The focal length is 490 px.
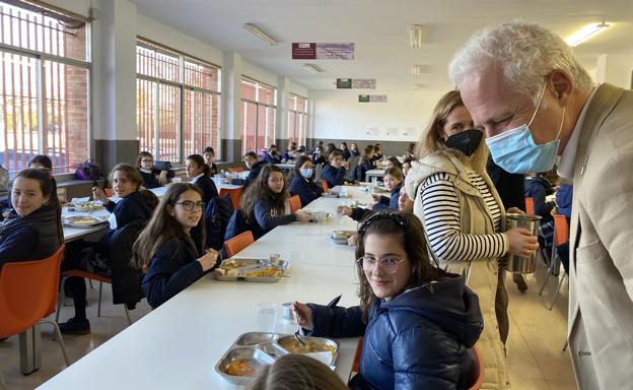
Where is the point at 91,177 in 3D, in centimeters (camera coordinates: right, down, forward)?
(-304, -24, 664)

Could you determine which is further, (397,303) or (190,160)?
(190,160)

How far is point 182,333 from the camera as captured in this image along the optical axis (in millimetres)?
1761

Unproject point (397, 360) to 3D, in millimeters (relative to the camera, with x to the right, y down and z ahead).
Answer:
(217, 443, 1320)

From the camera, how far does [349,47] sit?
9.34 m

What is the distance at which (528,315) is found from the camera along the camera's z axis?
420 centimetres

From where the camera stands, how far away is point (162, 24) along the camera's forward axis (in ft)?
27.5

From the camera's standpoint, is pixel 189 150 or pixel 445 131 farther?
pixel 189 150

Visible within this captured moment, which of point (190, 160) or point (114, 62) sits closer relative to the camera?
point (190, 160)

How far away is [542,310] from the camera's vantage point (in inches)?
170

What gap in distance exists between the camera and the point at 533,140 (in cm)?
99

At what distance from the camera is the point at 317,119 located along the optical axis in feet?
66.5

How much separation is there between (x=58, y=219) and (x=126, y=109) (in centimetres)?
447

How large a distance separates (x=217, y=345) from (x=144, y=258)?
107 centimetres

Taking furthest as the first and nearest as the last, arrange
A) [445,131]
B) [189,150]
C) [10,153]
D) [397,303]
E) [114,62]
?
[189,150] > [114,62] > [10,153] > [445,131] > [397,303]

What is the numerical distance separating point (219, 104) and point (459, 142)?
9814 millimetres

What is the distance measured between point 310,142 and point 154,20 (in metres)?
12.2

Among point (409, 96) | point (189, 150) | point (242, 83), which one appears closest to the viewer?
point (189, 150)

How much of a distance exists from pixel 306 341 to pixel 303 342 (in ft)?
0.04

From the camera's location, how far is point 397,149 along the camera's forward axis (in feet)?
64.4

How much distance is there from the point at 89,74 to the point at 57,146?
1.08 metres

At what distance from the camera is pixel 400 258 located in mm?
1551

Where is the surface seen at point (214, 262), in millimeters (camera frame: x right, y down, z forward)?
(-499, 330, 2402)
